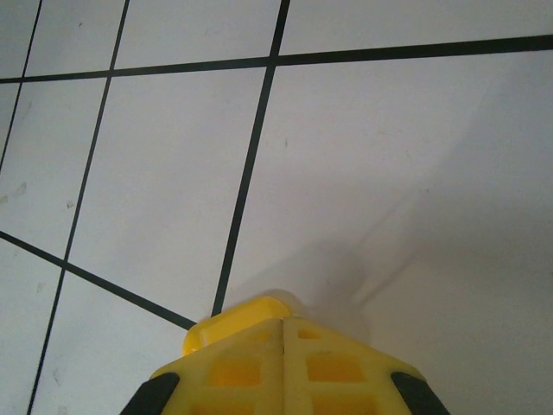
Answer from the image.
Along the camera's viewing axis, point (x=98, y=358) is 5.8 inches out.
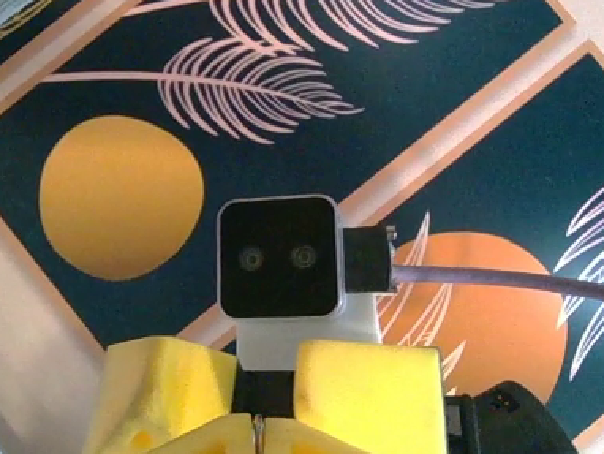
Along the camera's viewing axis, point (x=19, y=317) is 25.5 inches out.
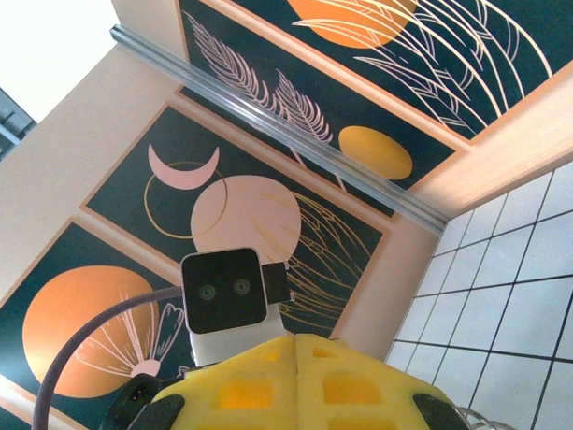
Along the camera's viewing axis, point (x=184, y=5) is 28.8 inches out.
